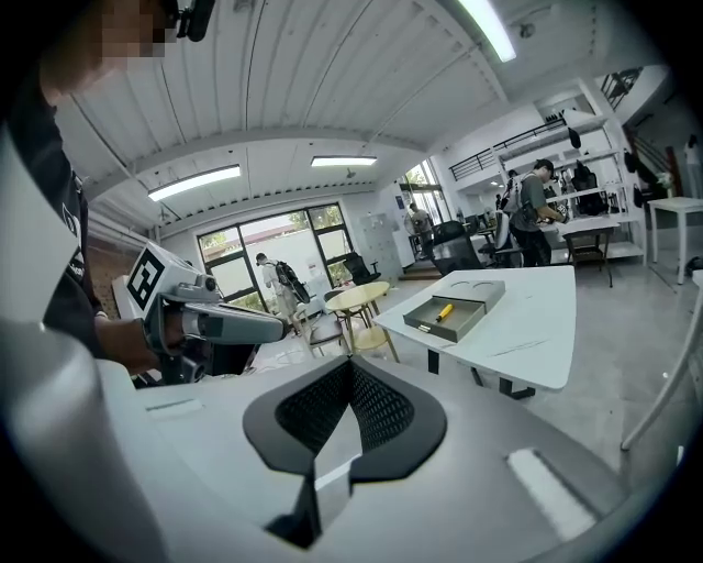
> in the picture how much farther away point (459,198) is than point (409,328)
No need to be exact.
approximately 5.9 m
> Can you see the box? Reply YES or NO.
YES
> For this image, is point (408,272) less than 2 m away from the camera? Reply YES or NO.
NO
